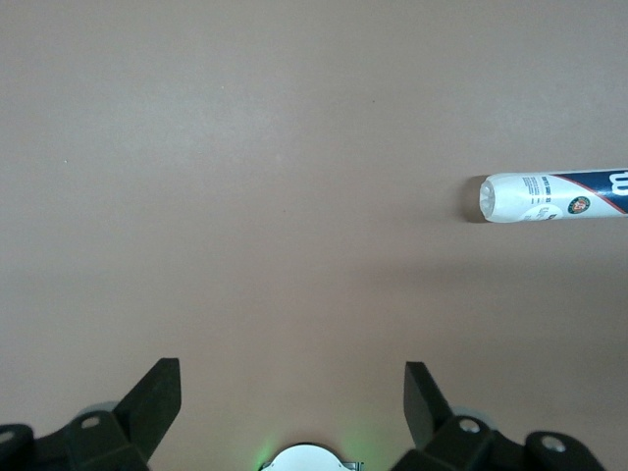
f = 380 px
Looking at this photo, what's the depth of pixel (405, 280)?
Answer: 64.4 centimetres
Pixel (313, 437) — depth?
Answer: 71.0 centimetres
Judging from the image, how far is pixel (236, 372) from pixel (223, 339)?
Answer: 6.8 centimetres
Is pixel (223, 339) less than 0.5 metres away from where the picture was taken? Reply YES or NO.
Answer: NO
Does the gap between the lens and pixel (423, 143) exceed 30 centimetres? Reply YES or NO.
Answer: YES
